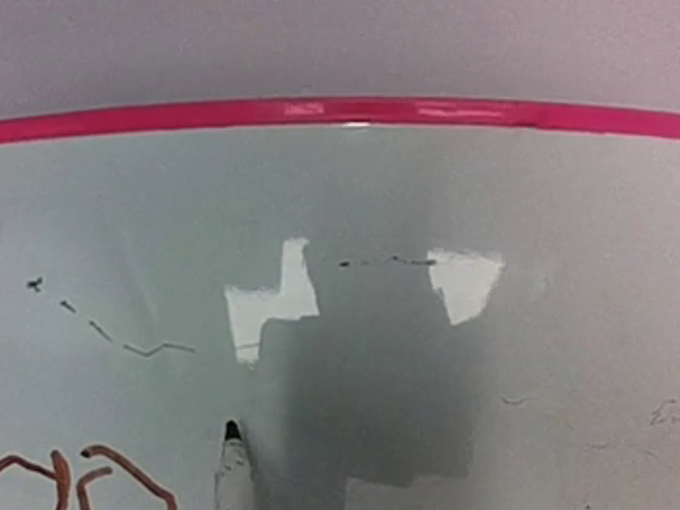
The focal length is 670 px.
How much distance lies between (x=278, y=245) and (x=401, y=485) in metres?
0.063

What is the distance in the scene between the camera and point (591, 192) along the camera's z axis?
141mm

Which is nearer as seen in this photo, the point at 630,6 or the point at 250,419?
the point at 250,419

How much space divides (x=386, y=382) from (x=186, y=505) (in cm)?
5.8

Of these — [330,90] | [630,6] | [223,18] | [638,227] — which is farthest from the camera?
[330,90]

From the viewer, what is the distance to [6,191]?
14.7 cm

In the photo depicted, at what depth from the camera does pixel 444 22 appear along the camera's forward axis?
0.458m

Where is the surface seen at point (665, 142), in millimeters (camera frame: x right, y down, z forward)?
(74, -27, 139)

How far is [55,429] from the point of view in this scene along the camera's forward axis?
0.152 metres

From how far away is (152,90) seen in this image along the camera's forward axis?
0.526 metres

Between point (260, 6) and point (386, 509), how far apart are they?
0.405m

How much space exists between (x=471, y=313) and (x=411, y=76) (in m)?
0.378

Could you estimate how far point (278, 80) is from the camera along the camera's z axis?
0.510 meters

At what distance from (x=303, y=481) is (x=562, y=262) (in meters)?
0.078

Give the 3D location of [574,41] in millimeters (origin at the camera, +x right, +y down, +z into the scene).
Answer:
(172, -156, 451)

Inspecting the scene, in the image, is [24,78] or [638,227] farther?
[24,78]

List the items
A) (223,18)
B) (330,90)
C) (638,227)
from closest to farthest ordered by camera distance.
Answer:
(638,227) → (223,18) → (330,90)

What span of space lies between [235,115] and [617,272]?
9.1 centimetres

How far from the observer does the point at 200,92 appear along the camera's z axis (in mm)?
524

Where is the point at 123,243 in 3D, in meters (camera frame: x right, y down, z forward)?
(-0.049, -0.003, 0.147)

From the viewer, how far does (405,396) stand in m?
0.147

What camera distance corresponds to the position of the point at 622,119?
13.9cm
